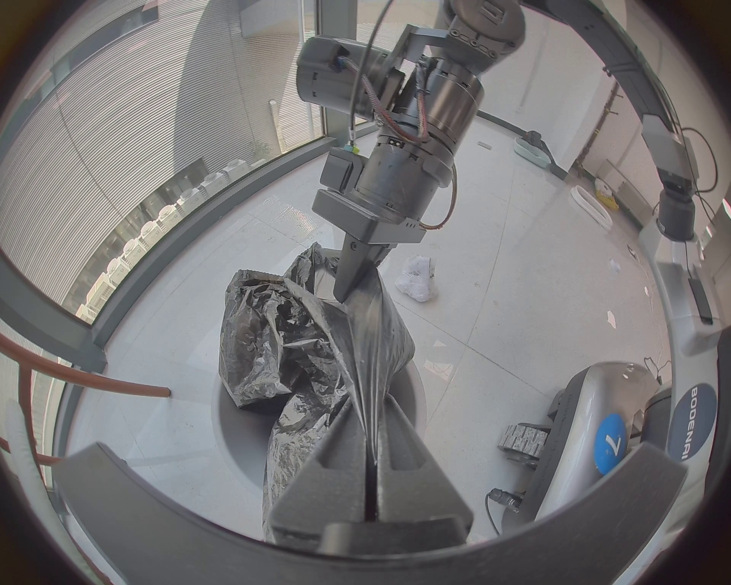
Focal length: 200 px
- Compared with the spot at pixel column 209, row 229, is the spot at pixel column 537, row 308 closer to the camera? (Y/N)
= Y.
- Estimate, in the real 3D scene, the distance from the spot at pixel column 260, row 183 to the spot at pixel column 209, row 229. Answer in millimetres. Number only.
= 276
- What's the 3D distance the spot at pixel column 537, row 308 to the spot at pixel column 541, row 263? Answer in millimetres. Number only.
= 230
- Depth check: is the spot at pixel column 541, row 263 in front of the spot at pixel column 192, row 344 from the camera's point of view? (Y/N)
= N.
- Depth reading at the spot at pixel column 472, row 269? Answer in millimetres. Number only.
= 566
